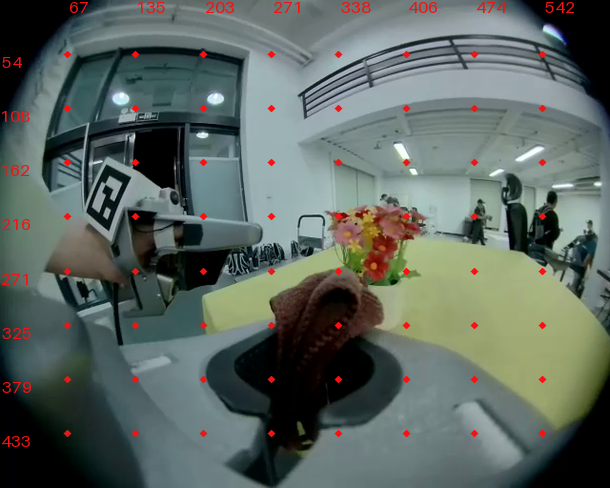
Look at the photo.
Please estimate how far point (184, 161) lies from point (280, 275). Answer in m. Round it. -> 2.5 m
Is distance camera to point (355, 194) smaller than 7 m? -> yes
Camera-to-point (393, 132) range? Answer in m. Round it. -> 2.4 m
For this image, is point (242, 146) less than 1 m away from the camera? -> no
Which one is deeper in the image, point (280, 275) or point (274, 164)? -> point (274, 164)
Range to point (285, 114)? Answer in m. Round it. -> 2.3 m
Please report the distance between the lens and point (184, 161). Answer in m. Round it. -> 1.6 m
